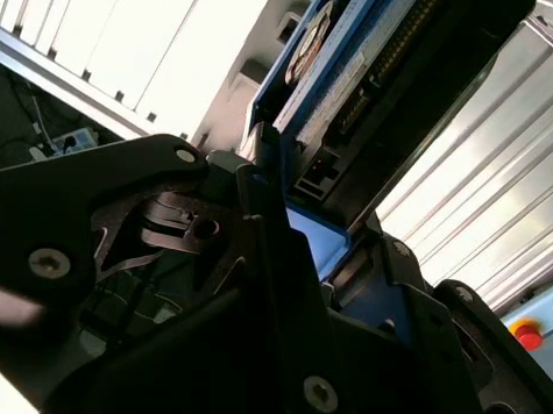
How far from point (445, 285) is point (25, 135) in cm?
149.0

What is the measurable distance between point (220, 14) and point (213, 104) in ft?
0.28

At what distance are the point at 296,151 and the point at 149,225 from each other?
0.06m

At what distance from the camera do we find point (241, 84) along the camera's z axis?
1.472 feet

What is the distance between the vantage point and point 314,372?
7.0 centimetres

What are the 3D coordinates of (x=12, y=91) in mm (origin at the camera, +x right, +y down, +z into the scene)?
(-758, -332, 1287)

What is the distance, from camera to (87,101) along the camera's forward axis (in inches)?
18.96

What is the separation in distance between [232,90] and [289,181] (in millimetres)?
308

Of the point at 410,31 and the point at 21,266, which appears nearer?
the point at 21,266

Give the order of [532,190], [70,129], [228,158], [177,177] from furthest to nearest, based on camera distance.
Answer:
[70,129]
[532,190]
[228,158]
[177,177]

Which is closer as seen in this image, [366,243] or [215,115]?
[366,243]

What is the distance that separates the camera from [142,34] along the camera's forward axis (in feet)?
1.44

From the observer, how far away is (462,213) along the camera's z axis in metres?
0.52

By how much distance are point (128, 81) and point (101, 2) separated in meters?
0.08

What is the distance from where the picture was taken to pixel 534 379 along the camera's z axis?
10.5 centimetres

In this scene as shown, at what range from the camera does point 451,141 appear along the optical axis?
18.76 inches

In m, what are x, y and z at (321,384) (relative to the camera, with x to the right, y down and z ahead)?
(0.007, 0.027, 0.069)

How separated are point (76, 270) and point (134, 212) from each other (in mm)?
33

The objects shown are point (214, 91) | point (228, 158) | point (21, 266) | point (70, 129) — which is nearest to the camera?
point (21, 266)

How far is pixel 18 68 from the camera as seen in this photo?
0.46 meters

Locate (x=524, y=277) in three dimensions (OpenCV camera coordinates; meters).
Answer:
(0.299, 0.085, 0.563)

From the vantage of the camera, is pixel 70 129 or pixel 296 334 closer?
pixel 296 334

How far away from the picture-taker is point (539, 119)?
0.46m
